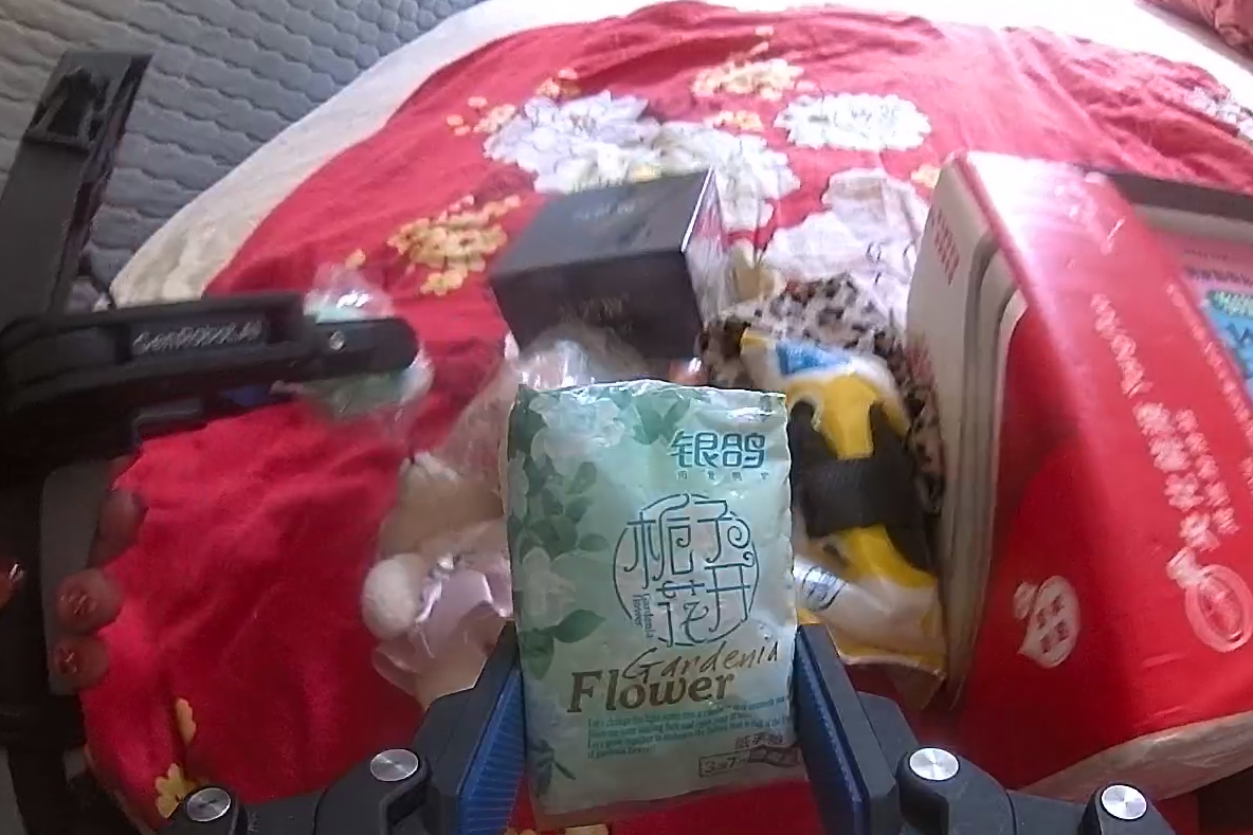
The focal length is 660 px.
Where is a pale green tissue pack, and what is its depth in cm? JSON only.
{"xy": [653, 561], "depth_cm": 10.4}
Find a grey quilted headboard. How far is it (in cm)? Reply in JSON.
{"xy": [209, 11], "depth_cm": 51.6}
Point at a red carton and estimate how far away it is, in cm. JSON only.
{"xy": [1140, 466], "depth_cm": 10.1}
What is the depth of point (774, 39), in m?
0.48
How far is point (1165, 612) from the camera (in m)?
0.08
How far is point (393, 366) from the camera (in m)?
0.21
